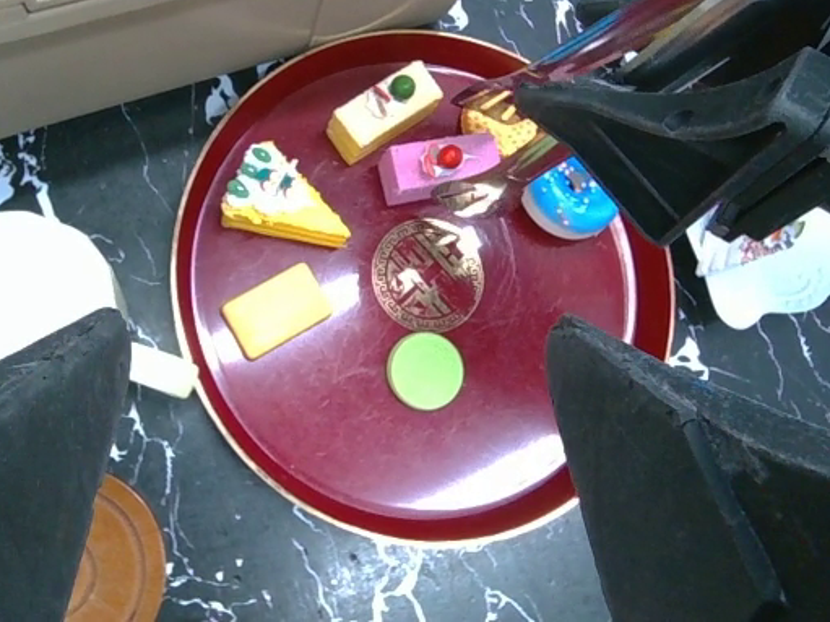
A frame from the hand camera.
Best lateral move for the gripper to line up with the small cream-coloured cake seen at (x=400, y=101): right.
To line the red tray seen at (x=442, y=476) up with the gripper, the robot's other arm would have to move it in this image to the left.
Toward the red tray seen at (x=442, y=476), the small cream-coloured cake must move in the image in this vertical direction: down.
